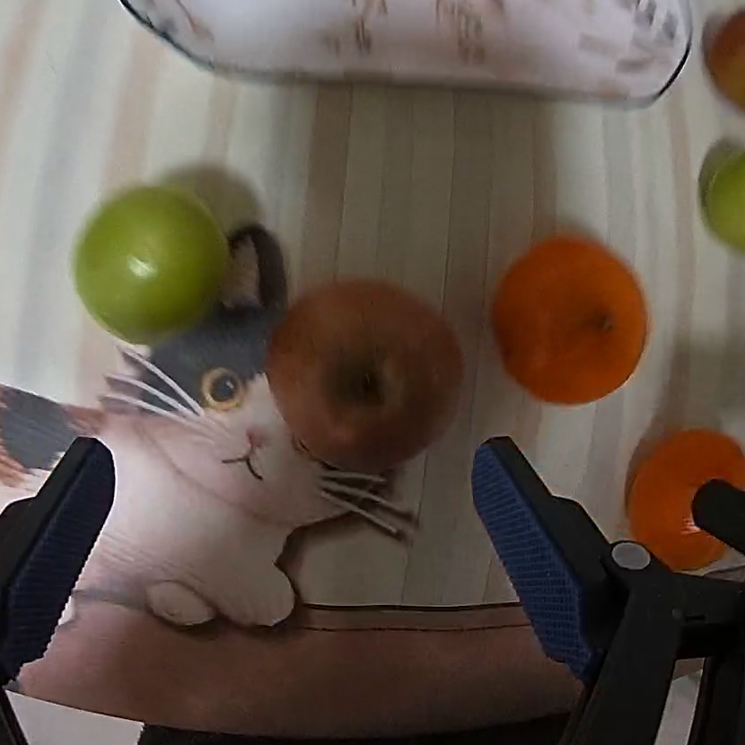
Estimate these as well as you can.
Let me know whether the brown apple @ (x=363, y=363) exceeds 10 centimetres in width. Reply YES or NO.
NO.
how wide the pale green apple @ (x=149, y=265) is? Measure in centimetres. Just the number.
4.9
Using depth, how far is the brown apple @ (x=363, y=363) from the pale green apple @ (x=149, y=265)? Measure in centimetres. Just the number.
6.8
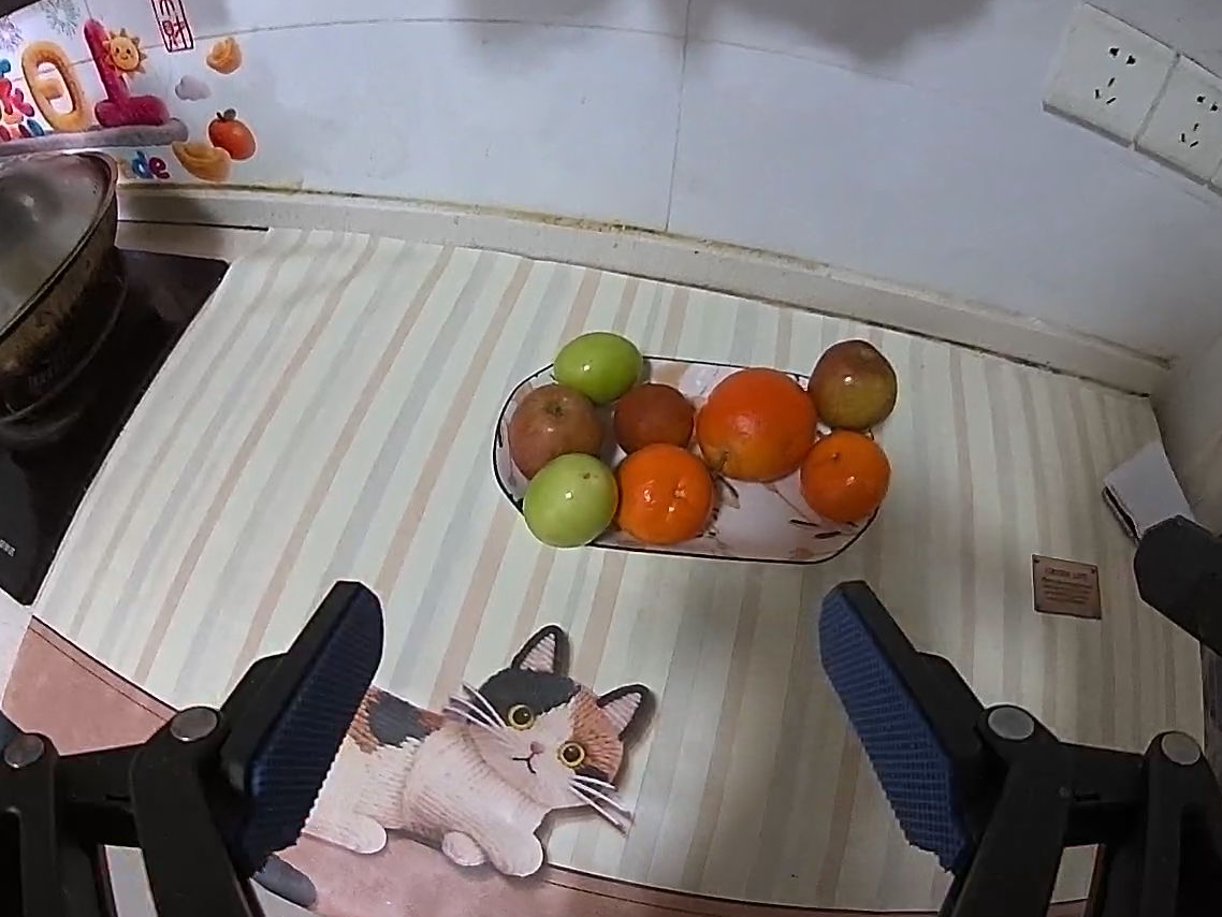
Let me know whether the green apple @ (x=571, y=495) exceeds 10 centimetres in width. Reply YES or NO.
NO.
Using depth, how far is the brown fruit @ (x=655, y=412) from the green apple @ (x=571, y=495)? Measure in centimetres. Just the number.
9.5
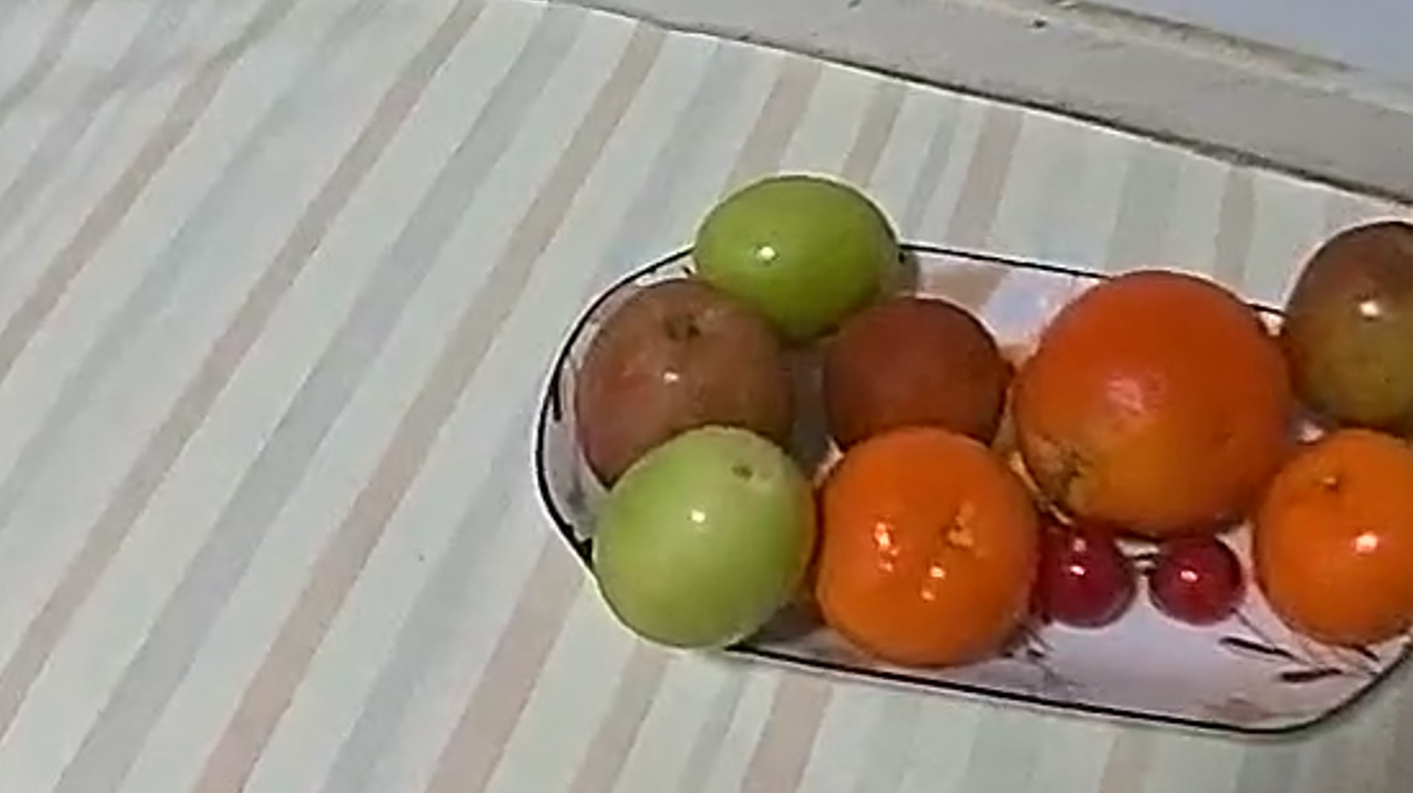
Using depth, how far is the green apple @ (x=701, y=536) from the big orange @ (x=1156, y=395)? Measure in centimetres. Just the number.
13.4
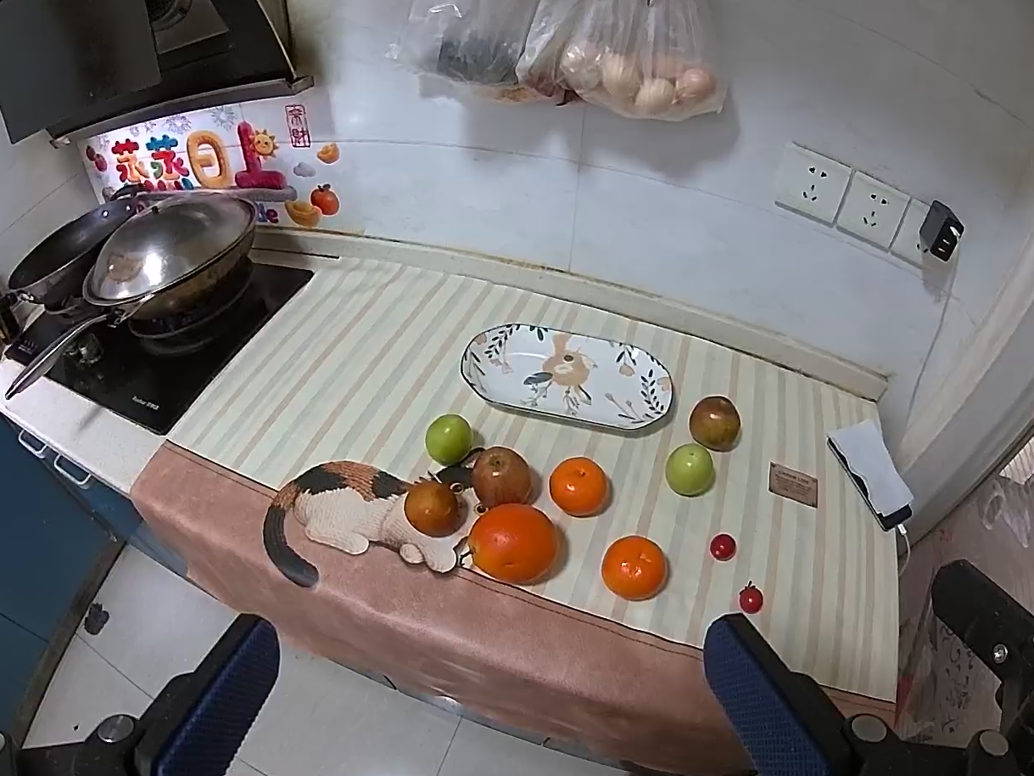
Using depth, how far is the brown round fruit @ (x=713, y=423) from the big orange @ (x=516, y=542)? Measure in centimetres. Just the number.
29.9
